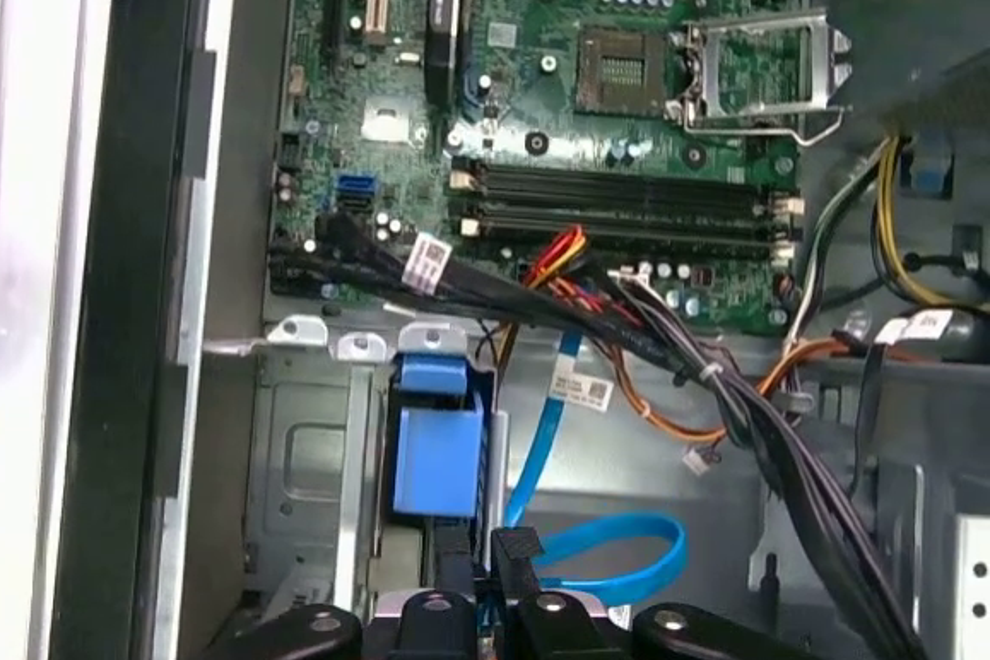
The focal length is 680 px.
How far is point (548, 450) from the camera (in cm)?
26.8
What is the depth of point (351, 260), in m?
0.262
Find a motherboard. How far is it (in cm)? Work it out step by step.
Position in the image: (529, 58)
Opposite edges: (287, 58), (813, 111)
Size in pixels = √((813 - 287)² + (111 - 58)²) = 529 px
Real size ≈ 23.8 cm
Depth = focal length × real size / size in pixels = 680 × 23.8 / 529 = 30.6 cm
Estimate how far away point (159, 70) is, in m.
0.157
